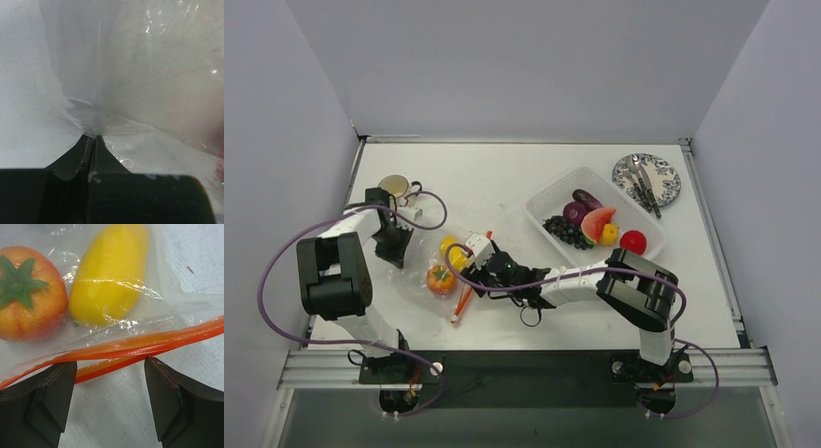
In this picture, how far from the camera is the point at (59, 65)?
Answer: 113 mm
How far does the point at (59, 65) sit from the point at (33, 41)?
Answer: 19 mm
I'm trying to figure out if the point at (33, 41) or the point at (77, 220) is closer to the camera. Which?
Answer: the point at (77, 220)
